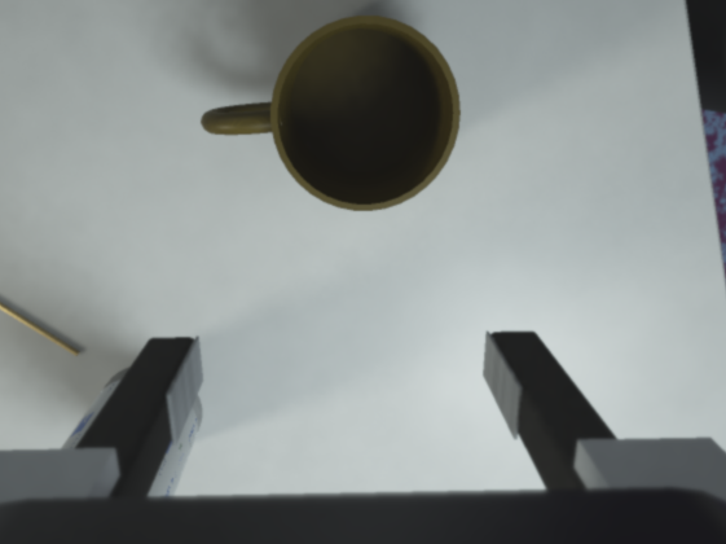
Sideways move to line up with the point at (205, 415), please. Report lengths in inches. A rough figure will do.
left by 3 in

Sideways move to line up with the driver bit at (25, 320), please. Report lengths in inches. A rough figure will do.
left by 8 in

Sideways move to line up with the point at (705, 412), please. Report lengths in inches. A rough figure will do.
right by 9 in

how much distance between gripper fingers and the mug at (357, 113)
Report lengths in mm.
about 190 mm

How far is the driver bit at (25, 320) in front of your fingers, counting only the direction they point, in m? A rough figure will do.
about 0.19 m

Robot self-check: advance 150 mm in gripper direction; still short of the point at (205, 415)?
yes

